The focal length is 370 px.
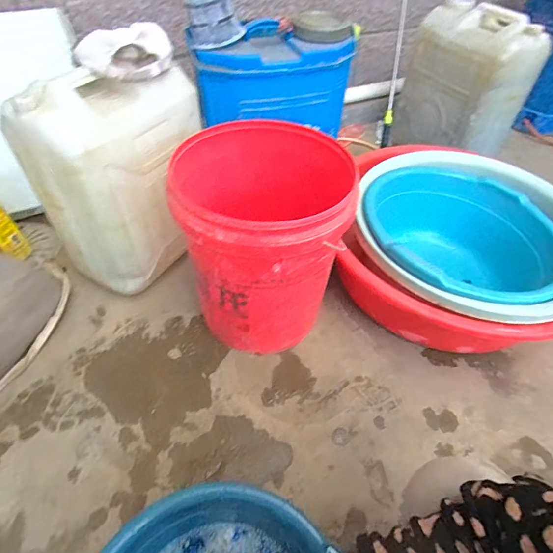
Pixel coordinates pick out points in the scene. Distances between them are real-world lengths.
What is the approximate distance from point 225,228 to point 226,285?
0.444ft

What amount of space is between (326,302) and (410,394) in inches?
10.73

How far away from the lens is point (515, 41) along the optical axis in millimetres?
959

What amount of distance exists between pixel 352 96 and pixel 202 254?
1.17 meters

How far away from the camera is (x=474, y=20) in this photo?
1031 millimetres

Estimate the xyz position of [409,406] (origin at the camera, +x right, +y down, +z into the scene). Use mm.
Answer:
(261, 255, 719)

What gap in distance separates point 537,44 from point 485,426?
0.98 metres

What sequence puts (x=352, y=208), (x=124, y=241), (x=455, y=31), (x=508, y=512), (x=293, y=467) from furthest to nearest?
1. (x=455, y=31)
2. (x=124, y=241)
3. (x=293, y=467)
4. (x=352, y=208)
5. (x=508, y=512)

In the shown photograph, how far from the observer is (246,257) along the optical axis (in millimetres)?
532

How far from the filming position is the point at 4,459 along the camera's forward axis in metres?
0.63

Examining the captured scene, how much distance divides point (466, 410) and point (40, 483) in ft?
2.54

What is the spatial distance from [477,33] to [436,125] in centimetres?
24.8

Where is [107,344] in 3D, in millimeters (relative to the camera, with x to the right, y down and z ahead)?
(-359, 144, 780)

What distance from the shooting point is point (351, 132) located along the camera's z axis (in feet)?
4.64

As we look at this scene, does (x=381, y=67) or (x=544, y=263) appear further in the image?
(x=381, y=67)

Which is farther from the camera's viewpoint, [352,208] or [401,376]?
[401,376]

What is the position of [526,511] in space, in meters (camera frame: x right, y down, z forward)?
(0.176, 0.166, 0.259)

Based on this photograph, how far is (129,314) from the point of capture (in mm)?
834

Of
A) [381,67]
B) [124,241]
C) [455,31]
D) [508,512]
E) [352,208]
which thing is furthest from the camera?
[381,67]

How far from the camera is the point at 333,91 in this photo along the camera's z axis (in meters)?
0.85

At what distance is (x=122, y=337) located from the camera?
79.1 cm

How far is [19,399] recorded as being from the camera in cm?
70.3
